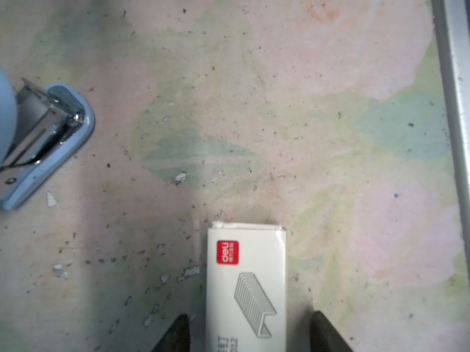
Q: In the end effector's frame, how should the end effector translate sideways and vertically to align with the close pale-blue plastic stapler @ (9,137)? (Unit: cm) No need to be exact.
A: Left 8 centimetres / up 7 centimetres
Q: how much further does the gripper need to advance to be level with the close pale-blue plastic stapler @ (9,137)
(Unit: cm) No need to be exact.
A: 2 centimetres
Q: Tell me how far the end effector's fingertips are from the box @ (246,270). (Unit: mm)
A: 25 millimetres
